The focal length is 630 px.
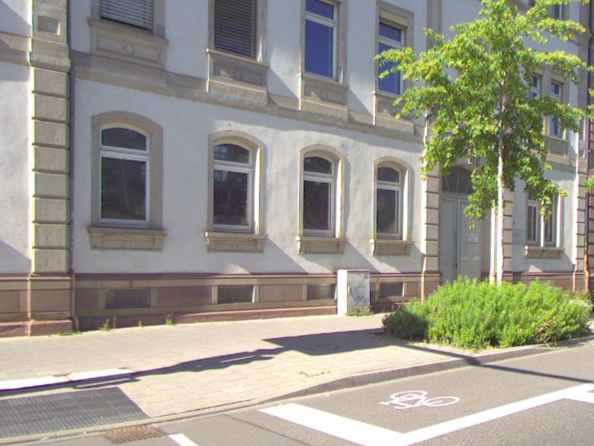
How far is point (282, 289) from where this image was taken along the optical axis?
562 inches

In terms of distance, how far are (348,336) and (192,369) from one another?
368 cm

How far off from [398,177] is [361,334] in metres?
6.69

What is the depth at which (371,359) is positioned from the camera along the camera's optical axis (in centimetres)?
879

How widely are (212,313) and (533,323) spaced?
6333mm

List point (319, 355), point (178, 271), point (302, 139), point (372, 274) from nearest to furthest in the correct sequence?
point (319, 355), point (178, 271), point (302, 139), point (372, 274)

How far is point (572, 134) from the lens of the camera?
22.4m

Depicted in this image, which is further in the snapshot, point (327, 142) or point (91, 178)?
point (327, 142)

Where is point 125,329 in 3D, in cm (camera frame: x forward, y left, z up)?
(1154, 311, -186)

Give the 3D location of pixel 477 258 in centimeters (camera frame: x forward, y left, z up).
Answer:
(1948, -566, -105)

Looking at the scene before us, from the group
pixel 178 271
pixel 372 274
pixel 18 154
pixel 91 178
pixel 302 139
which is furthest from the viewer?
pixel 372 274

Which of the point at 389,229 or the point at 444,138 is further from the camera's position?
the point at 389,229

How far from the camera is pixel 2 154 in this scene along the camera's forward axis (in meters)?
10.8

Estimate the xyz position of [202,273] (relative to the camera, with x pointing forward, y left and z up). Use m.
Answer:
(13.09, 1.95, -1.01)

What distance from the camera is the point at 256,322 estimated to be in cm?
1279

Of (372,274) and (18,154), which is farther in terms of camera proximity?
(372,274)

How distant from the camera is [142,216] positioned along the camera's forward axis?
12.7m

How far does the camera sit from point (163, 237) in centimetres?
1260

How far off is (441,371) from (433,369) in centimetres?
21

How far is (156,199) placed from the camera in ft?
41.3

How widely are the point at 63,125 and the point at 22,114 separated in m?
0.65

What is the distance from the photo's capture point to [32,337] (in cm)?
1051

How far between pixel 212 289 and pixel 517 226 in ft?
36.8
